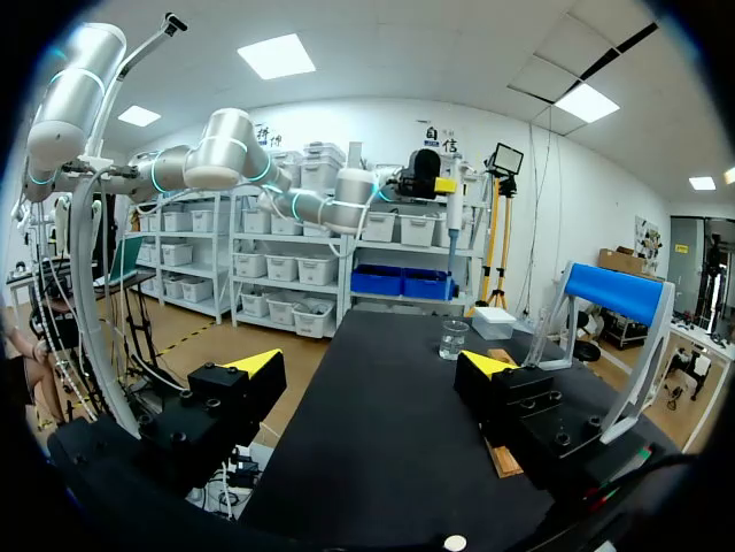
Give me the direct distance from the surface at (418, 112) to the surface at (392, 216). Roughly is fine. 57 inches
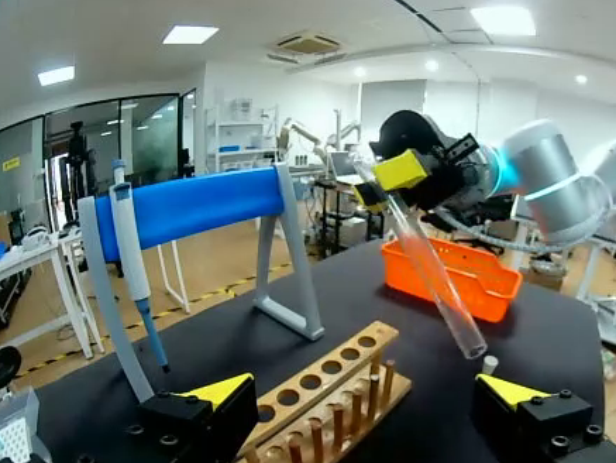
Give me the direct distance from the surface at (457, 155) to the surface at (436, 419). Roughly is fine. 12 inches
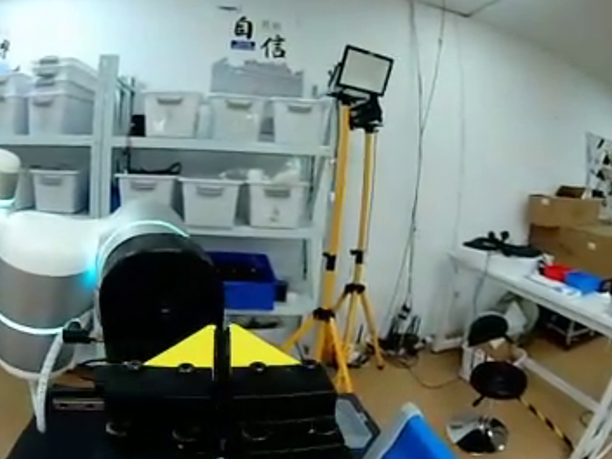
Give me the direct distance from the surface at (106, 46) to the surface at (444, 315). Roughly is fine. 124 inches
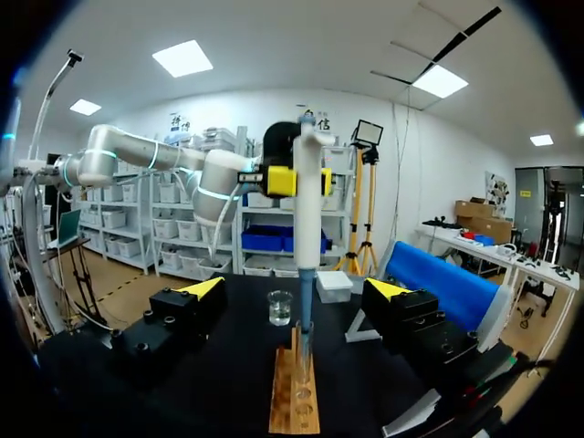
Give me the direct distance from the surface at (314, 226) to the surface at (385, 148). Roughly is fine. 106 inches
